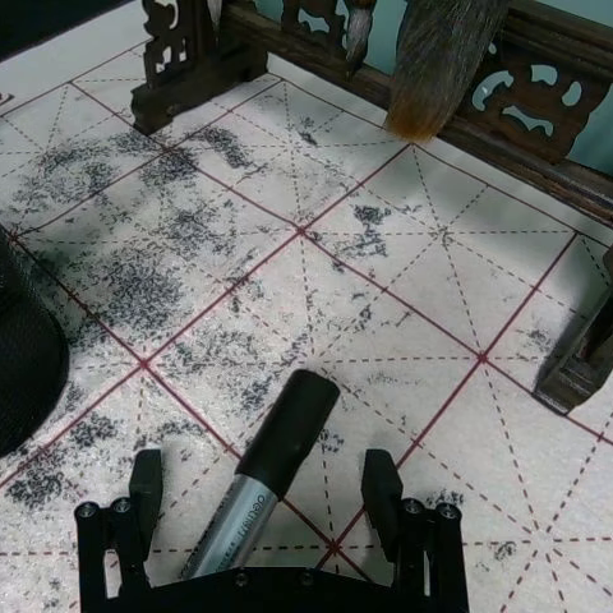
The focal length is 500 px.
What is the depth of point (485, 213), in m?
0.255
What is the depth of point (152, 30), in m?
0.258
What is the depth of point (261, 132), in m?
0.293
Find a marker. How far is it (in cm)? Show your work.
Position in the image: (286, 437)
Edges: (237, 469), (284, 495)
Apparent size = √((284 - 237)² + (495 - 469)²) = 54 px
Physical size ≈ 1.8 cm
Distance = focal length · physical size / apparent size = 500 · 1.8 / 54 = 16.7 cm
